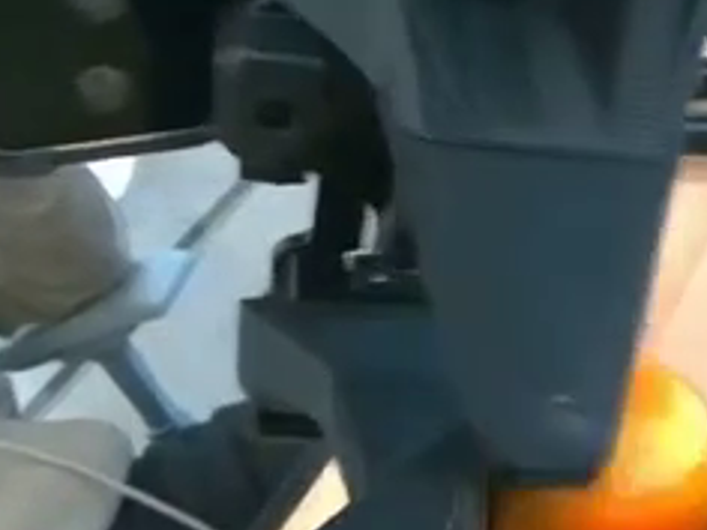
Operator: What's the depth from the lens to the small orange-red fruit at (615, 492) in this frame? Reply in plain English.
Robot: About 3.6 inches.
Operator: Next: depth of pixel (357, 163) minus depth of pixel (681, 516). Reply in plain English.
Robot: Pixel (357, 163) is 3.1 inches farther back.
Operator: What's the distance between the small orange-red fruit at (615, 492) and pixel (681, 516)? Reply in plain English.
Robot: Roughly 0.3 inches in a straight line.
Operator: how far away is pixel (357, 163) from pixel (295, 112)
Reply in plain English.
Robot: 0.5 inches or so.
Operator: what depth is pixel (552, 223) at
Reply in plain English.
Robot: Its depth is about 3.8 inches.
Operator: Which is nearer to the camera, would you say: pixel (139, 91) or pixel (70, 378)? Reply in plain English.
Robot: Looks like pixel (139, 91).
